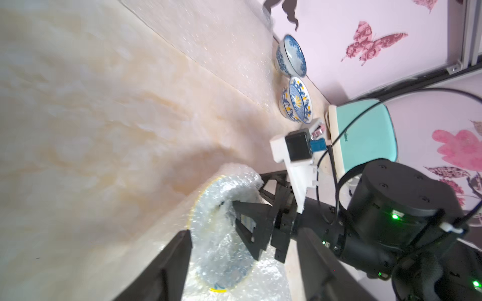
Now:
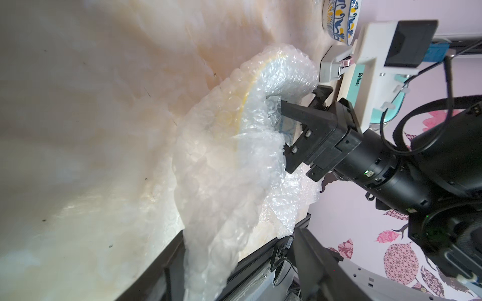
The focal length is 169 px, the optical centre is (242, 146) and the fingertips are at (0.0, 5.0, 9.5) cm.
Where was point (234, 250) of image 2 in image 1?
out of view
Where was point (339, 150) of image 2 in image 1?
[283, 232]
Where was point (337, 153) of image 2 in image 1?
[283, 235]
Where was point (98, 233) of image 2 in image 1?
out of view
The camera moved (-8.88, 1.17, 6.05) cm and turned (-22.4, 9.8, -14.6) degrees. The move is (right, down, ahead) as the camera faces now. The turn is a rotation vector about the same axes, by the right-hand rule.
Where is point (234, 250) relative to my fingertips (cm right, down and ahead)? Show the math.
In image 1: out of view, so can't triangulate
Depth by eye ≈ 8.0 cm
Right of the camera ≈ -0.4 cm
Down from the camera ≈ 4.6 cm
Offset = (right, down, depth) − fingertips = (-0.4, 4.6, 8.0) − (0.0, 5.0, 9.5) = (-0.4, -0.4, -1.5) cm
Between the fingers? maybe
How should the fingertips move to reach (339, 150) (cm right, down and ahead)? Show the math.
In image 1: (283, 232)
Lens distortion: small
With the camera's turn undone = (283, 232) rotated by (22.4, -9.8, 14.6) degrees = (238, 162)
Parallax in x = 238 − 339 = -101 px
Pixels from centre = 238 − 242 = -4 px
Depth = (focal length × move right − pixels from centre × move ahead) ÷ parallax = (169 × (-8.88) − (-4) × 6.05) ÷ (-101) = (-1500.72 − (-24.2)) ÷ (-101) = -1476.52 ÷ (-101) = 14.6 cm
Right of the camera = (x − centre x) × depth ÷ focal length = (339 − 242) × 14.6 ÷ 169 = 8.4 cm
Down from the camera = (y − centre y) × depth ÷ focal length = (150 − 146) × 14.6 ÷ 169 = 0.3 cm
Offset = (right, down, depth) − fingertips = (8.4, 0.3, 14.6) − (0.0, 5.0, 9.5) = (8.4, -4.7, 5.1) cm
Between the fingers? no
